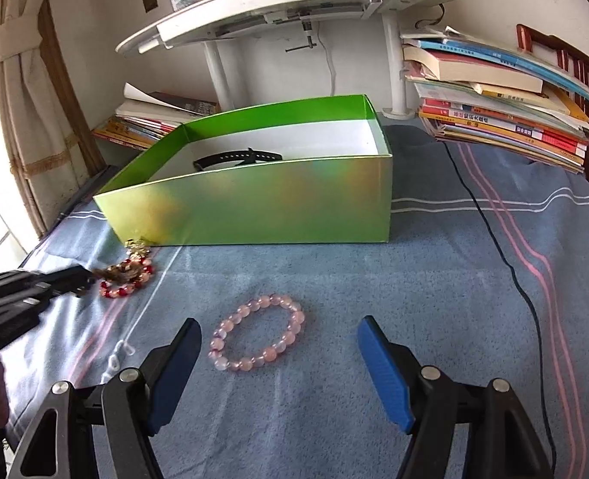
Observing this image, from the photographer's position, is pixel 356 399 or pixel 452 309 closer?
pixel 356 399

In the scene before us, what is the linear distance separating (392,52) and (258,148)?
0.308 metres

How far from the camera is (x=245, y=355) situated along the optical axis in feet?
0.481

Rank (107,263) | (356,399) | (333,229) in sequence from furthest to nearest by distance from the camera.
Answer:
(107,263) > (333,229) > (356,399)

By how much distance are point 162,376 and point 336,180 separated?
5.76 inches

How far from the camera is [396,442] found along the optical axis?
0.094 metres

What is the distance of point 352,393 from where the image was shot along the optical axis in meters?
0.121

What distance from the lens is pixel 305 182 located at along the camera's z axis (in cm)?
17.3

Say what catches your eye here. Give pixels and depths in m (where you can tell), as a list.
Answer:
- green cardboard box [267,213]: 0.196 m
- pink beaded bracelet [257,338]
- blue cloth [435,299]: 0.153 m

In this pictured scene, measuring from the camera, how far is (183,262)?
0.224m

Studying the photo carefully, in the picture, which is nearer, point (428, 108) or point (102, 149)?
point (428, 108)

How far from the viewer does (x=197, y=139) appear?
0.373 meters

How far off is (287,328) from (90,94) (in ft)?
2.203

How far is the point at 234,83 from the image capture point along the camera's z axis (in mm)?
516

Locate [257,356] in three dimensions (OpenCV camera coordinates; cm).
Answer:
(-2.1, 6.8, 14.2)

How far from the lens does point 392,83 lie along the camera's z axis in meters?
0.410

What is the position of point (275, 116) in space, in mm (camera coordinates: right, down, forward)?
(-25, -169, 335)

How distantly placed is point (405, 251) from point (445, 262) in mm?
33
